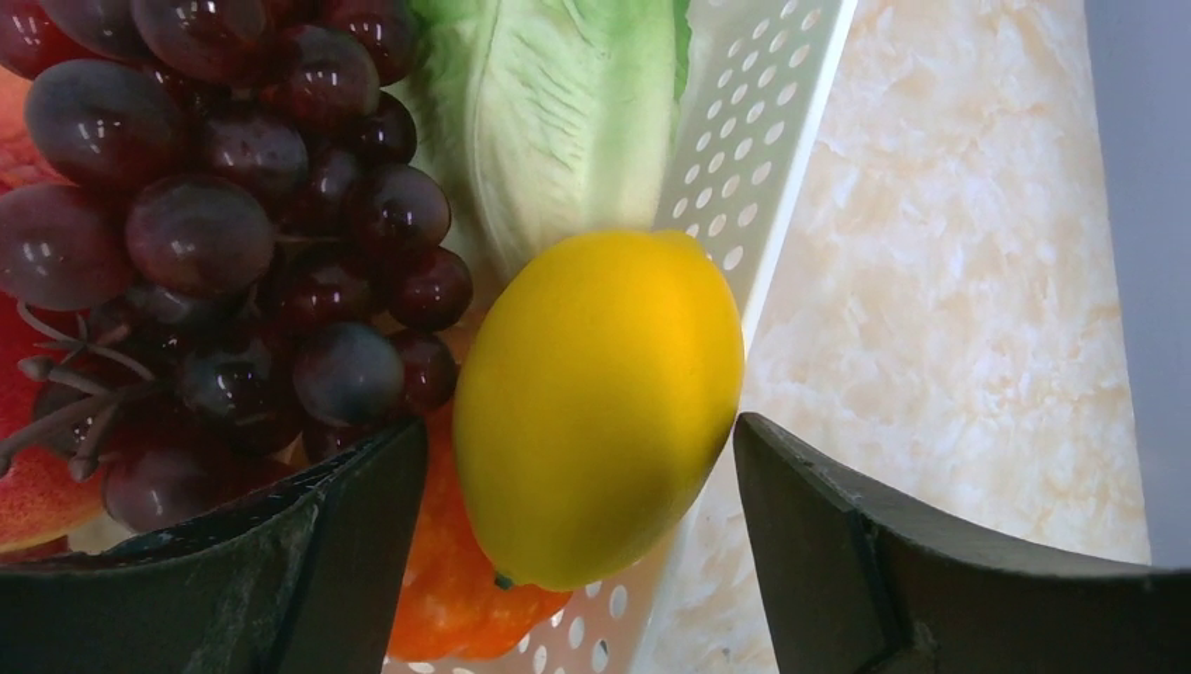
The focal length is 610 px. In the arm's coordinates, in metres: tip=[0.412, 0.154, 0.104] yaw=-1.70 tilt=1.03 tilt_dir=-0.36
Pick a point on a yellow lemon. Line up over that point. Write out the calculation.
Yellow lemon: pixel (597, 393)
Where the gripper would land: (579, 424)
Gap right in the picture ≈ -0.008 m (as if seen from straight overhead; perspective puts the point's pixel right of the landing spot)
Gap up in the picture ≈ 0.006 m
Picture right, in the arm's axes = (cos(yaw), sin(yaw)) = (cos(-1.70), sin(-1.70)) = (-0.129, -0.992)
Picture up, in the arm's axes = (-sin(yaw), cos(yaw)) = (0.992, -0.129)
Move = gap right × picture right + gap up × picture up = -0.008 × (-0.129, -0.992) + 0.006 × (0.992, -0.129) = (0.007, 0.007) m
Goal = tip + move = (0.412, 0.154) + (0.007, 0.007) = (0.419, 0.161) m
Length of the move = √(0.007² + 0.007²) = 0.010 m
Already lined up (within 0.02 m)? 0.010 < 0.02, so yes
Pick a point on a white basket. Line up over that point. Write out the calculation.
White basket: pixel (767, 56)
Where the gripper would land: (579, 424)
Gap right in the picture ≈ 0.081 m
Gap up in the picture ≈ 0.131 m
Picture right, in the arm's axes = (cos(yaw), sin(yaw)) = (cos(-1.70), sin(-1.70)) = (-0.129, -0.992)
Picture up, in the arm's axes = (-sin(yaw), cos(yaw)) = (0.992, -0.129)
Move = gap right × picture right + gap up × picture up = 0.081 × (-0.129, -0.992) + 0.131 × (0.992, -0.129) = (0.120, -0.097) m
Goal = tip + move = (0.412, 0.154) + (0.120, -0.097) = (0.532, 0.057) m
Length of the move = √(0.120² + (-0.097)²) = 0.154 m
Already lined up (within 0.02 m)? 0.154 ≥ 0.02, so no
